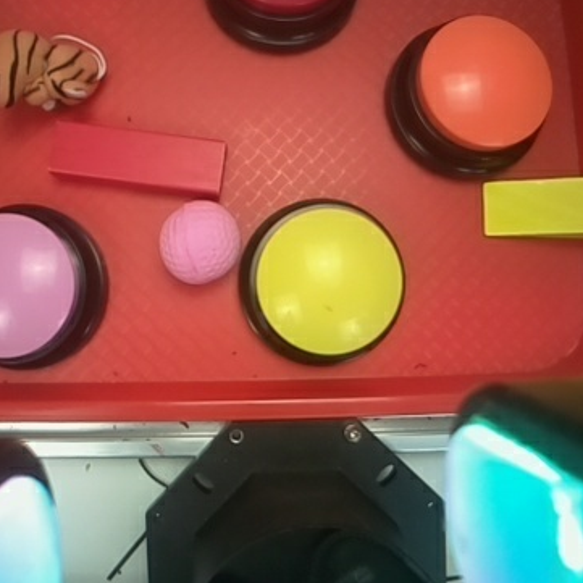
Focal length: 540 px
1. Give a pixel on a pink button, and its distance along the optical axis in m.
(12, 286), 0.252 m
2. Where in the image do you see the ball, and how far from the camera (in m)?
(199, 241), 0.249 m
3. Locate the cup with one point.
The camera can't see the cup from here.
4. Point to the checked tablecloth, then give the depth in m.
I can't see the checked tablecloth here.
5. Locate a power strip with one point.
I don't see a power strip.
